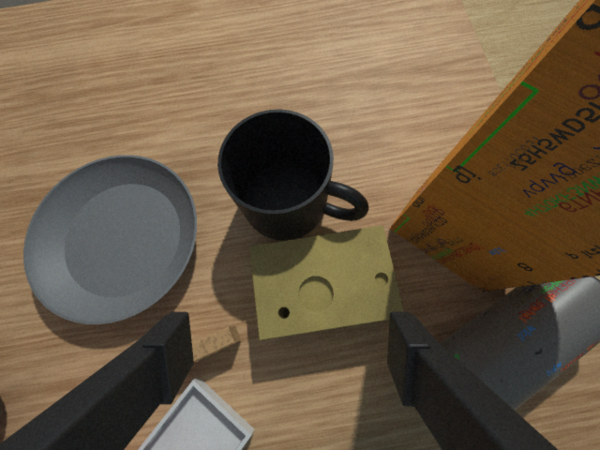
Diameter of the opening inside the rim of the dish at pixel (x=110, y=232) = 0.138 m
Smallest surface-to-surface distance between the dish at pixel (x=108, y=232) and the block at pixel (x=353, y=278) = 0.047 m
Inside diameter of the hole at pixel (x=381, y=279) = 0.009 m
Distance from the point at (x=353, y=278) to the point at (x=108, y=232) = 0.213 m
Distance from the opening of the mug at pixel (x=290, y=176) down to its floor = 0.073 m
